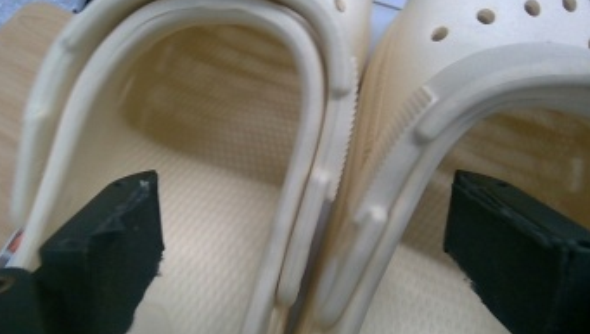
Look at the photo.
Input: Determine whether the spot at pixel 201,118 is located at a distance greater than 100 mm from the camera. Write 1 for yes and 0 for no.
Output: 1
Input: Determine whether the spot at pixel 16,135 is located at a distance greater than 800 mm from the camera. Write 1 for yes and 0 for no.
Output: 0
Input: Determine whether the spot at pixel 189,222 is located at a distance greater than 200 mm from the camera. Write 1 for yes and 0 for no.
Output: 0
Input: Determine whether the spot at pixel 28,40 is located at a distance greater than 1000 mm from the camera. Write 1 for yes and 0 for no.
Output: 0
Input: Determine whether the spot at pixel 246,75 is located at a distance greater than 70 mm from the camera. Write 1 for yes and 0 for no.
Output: 1
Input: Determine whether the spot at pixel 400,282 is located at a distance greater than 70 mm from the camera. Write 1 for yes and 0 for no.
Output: 1
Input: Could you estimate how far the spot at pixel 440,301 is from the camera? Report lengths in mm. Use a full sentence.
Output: The spot at pixel 440,301 lies at roughly 135 mm from the camera.
